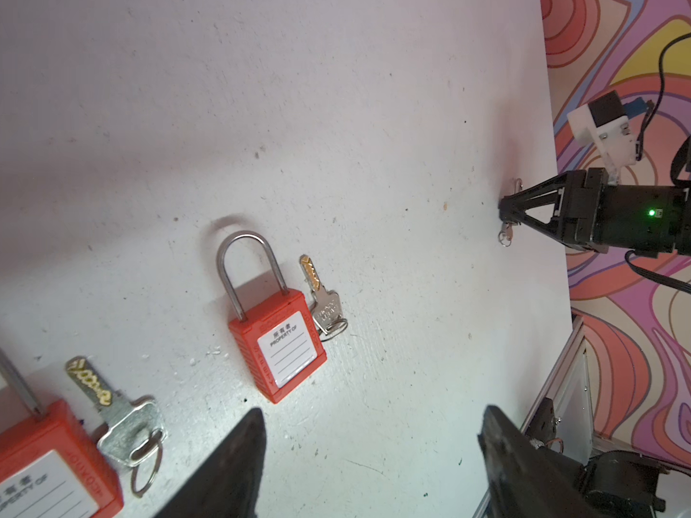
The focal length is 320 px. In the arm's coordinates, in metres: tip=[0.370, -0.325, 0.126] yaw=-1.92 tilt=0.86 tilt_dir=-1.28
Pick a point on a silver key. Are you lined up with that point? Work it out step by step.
Silver key: pixel (321, 300)
Where the gripper would land if lowered vertically: (237, 350)
Gap right in the picture ≈ 0.060 m
Gap up in the picture ≈ 0.017 m
Picture right, in the arm's axes = (cos(yaw), sin(yaw)) = (cos(-1.92), sin(-1.92)) = (-0.342, -0.940)
Picture up, in the arm's axes = (-sin(yaw), cos(yaw)) = (0.940, -0.342)
Move = gap right * picture right + gap up * picture up = 0.060 * (-0.342, -0.940) + 0.017 * (0.940, -0.342) = (-0.005, -0.062) m
New position = tip + move = (0.370, -0.325) + (-0.005, -0.062) = (0.365, -0.387) m
Length of the move = sqrt((-0.005)^2 + (-0.062)^2) = 0.062 m
Lined up (within 0.02 m)? 0.062 >= 0.02, so no
